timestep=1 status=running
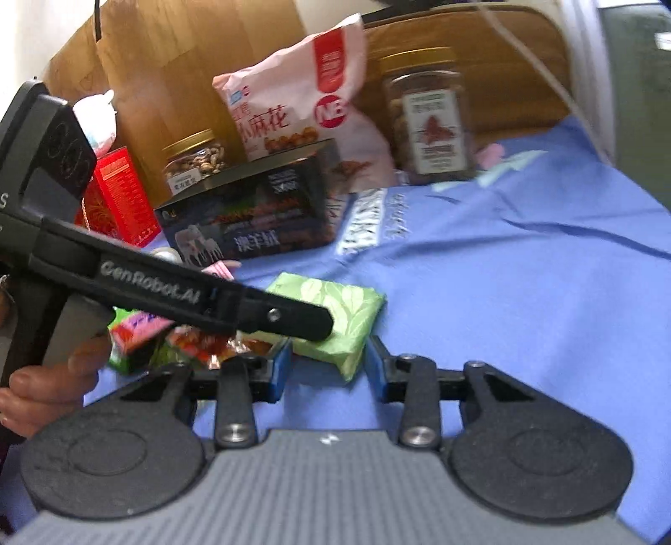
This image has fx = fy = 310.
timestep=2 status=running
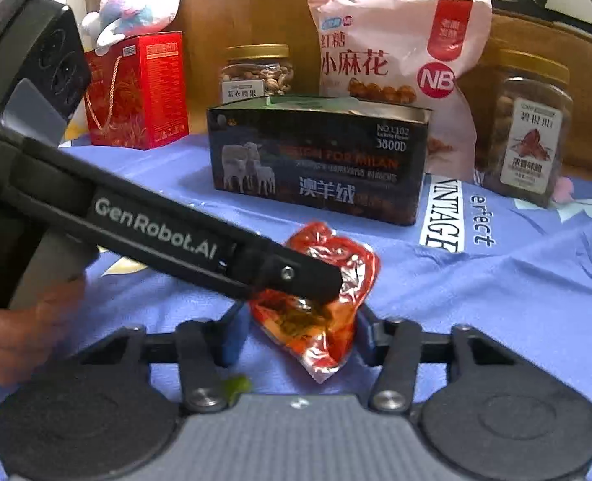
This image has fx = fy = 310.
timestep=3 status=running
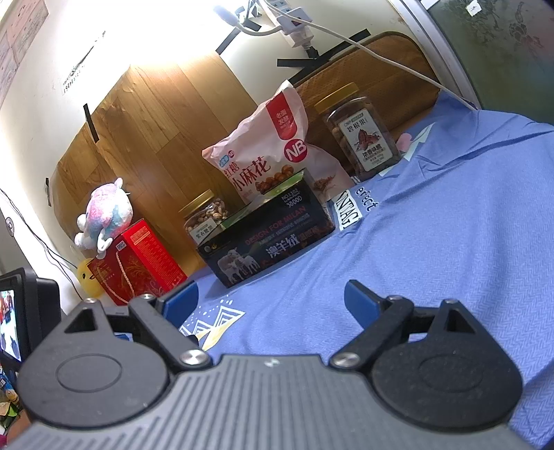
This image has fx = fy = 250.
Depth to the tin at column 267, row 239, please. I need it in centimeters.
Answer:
Approximately 37.9 centimetres.
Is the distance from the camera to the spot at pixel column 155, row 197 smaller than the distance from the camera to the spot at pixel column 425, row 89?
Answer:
No
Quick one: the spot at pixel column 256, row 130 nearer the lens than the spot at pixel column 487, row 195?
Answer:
No
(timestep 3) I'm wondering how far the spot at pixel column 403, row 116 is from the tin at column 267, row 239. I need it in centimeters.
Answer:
Around 40.3 centimetres.
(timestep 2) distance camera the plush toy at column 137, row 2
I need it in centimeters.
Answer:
Looks like 33.4 centimetres.
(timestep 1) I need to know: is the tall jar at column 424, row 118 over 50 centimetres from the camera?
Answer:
No
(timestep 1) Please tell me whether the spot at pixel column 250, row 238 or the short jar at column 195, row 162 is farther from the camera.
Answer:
It's the short jar at column 195, row 162.
